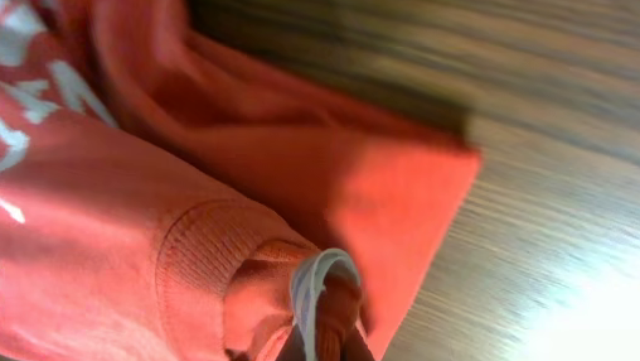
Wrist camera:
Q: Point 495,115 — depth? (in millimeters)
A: 126 millimeters
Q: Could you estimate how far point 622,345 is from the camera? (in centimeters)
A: 13.3 centimeters
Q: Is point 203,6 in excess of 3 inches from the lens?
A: yes
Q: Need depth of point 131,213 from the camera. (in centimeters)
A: 11.5 centimeters
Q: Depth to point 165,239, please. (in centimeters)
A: 11.0 centimeters
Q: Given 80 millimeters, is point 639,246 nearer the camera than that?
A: no
